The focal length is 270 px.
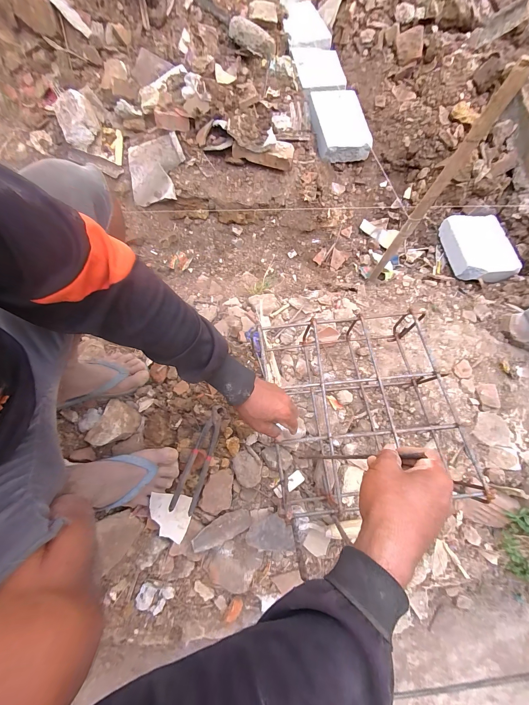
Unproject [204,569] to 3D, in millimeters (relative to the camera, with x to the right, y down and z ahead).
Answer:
(-130, 472, 585)

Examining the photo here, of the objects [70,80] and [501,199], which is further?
[501,199]

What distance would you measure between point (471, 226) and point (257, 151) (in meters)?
0.90

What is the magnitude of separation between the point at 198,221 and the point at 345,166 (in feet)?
2.35

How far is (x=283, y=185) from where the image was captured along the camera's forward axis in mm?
1034

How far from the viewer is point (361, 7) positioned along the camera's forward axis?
4.139 ft

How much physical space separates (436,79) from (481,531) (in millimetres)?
1720

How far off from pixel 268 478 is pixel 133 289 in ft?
1.68

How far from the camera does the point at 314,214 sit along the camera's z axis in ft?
3.54

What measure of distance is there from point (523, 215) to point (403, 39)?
93.7 cm

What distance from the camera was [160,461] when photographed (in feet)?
1.93

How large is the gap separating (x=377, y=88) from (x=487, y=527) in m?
1.72

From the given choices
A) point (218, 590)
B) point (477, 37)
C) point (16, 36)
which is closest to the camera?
point (218, 590)

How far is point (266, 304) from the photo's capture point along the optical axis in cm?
78.3

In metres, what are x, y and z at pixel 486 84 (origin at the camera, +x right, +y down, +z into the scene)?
(0.929, -1.125, 1.128)

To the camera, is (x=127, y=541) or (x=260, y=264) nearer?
(x=127, y=541)

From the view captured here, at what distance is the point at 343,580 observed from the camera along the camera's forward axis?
0.680ft

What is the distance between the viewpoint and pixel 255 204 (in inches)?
39.64

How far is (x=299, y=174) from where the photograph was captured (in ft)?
3.43

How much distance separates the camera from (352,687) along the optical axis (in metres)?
0.17

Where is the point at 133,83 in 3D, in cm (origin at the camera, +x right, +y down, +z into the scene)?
(-47.5, -97.7, 97.8)

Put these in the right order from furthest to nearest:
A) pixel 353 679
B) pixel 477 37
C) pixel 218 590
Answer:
pixel 477 37 > pixel 218 590 > pixel 353 679

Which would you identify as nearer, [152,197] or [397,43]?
[152,197]
